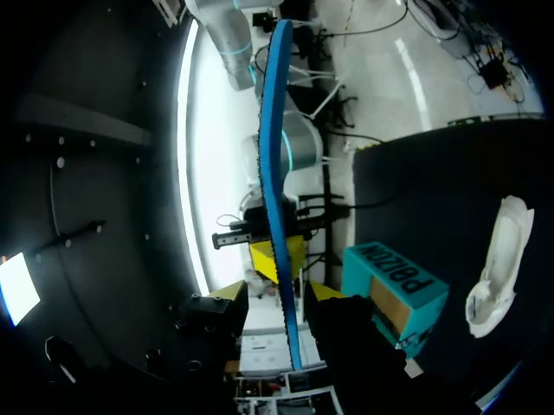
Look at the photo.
Prompt: How much is the distance from the teal shoebox at pixel (394,290) to point (135,238)?
Response: 3.2 m.

Prompt: Which one is less deep in the scene, the teal shoebox at pixel (394,290) or point (338,103)?
Response: The teal shoebox at pixel (394,290).

Prompt: Estimate the real-world distance between point (312,202) and point (338,103).
Response: 1.7 m.

Prompt: Find the depth of point (125,194).
Response: 2.0 m.

Prompt: What's the camera depth reading for point (409,123)?
Response: 1.1 m.

Prompt: Am I right that point (212,98) is closer to the camera than point (135,238), or not? Write 1 for yes and 0 for no.
Response: 0

Prompt: How far from the camera would you say point (312,202) is?
Response: 3.1 m.

